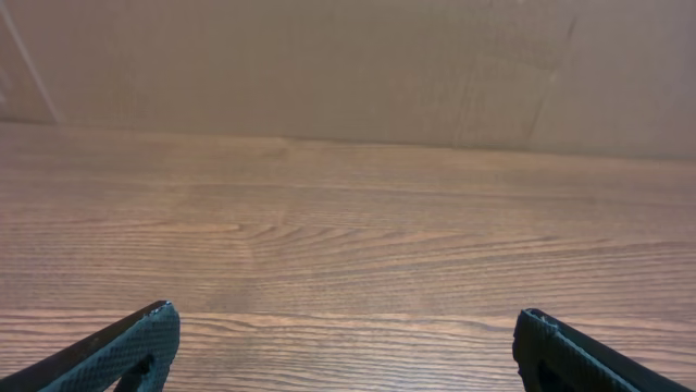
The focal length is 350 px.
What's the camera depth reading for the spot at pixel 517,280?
35.3 centimeters
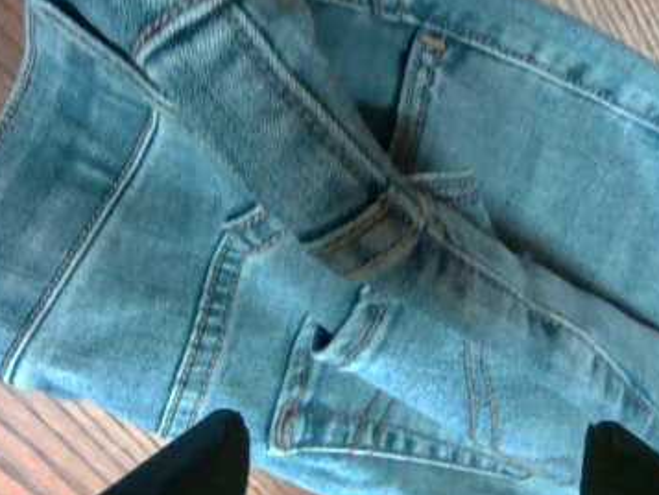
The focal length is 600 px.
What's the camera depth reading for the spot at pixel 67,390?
20.8 centimeters
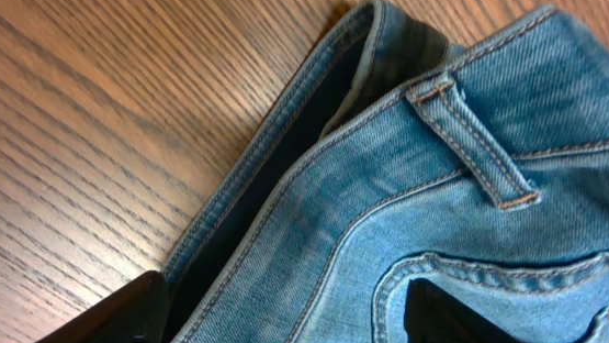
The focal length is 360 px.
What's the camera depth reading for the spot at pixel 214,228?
15.6 centimeters
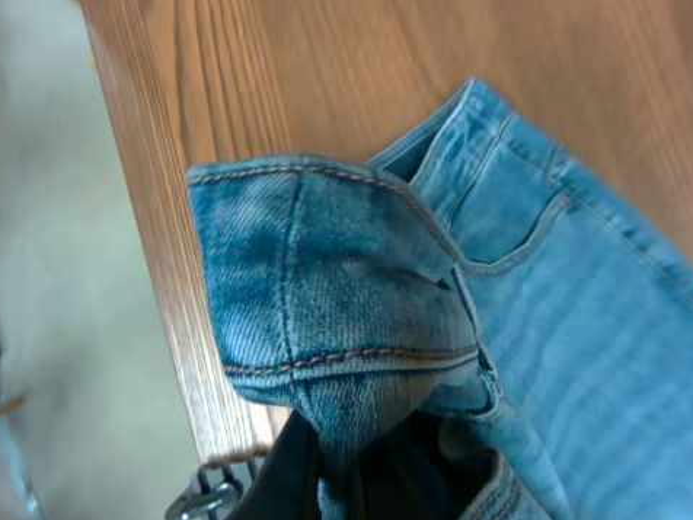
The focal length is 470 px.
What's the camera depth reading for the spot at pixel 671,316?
33.1 centimeters
